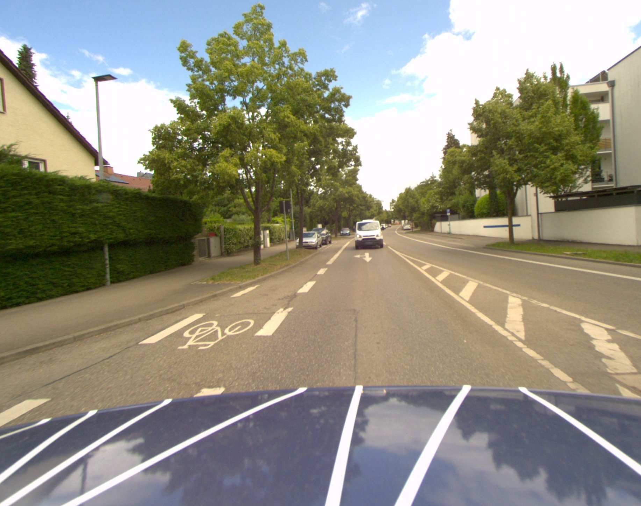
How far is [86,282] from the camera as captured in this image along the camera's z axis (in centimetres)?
943

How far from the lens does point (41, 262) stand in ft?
27.3

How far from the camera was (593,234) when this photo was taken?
13710 mm

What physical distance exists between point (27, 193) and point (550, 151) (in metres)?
18.2

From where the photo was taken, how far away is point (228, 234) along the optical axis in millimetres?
18854

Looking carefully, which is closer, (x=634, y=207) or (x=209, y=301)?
(x=209, y=301)

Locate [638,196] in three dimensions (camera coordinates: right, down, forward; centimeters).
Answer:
(1324, -230, 1150)

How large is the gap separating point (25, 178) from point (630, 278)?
14.1 m

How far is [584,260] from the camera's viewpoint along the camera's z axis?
1000 cm

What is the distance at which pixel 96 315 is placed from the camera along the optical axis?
24.1 ft

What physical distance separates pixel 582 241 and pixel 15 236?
2065 cm

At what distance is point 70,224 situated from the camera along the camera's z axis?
335 inches

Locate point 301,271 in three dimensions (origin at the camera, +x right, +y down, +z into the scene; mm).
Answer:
(-643, 684, 12836)

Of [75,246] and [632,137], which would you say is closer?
[75,246]

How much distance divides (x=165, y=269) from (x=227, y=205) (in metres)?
51.9

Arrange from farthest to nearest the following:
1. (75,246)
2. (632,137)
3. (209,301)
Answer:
(632,137) → (75,246) → (209,301)

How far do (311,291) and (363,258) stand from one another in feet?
26.6

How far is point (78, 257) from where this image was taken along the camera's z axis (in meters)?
9.38

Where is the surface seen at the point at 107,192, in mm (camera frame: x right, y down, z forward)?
(-5789, -1710, 9555)

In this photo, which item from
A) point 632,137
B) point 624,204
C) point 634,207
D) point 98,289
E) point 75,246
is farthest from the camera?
point 632,137

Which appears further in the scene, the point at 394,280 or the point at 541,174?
the point at 541,174

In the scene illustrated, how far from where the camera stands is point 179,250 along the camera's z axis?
14316 mm

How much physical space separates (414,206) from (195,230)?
47003 mm
